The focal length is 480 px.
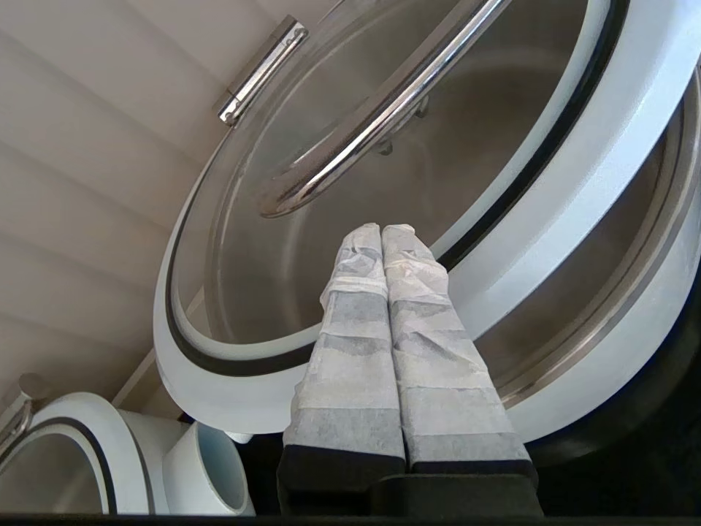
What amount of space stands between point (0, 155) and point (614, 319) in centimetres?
46.1

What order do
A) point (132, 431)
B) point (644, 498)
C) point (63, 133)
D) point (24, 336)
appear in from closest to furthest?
point (644, 498), point (132, 431), point (63, 133), point (24, 336)

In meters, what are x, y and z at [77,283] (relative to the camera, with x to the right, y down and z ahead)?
(-0.280, 0.021, 0.481)

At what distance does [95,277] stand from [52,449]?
0.169m

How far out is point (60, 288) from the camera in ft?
1.556

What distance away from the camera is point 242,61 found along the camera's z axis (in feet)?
1.486

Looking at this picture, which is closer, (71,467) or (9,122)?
(9,122)

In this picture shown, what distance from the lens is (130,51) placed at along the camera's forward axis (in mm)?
403

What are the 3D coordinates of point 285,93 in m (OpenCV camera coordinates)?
(-0.053, -0.141, 0.393)

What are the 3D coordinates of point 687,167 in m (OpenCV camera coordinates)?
(0.138, -0.039, 0.196)

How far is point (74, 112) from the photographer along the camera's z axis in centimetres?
40.4

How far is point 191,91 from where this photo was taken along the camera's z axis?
0.444 m

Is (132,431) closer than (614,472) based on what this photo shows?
No

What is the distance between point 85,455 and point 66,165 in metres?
0.252

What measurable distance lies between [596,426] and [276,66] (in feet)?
1.217

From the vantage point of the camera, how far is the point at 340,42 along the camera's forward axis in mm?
384

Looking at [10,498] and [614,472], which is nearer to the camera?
[614,472]

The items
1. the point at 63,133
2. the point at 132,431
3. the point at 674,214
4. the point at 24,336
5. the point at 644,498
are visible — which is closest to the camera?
the point at 674,214

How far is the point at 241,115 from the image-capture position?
1.388 ft

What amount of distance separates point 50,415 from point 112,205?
0.200 meters

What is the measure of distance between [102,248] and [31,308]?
0.304 feet

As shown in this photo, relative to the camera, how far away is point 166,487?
0.324m

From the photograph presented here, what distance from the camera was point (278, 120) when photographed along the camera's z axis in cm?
41.0
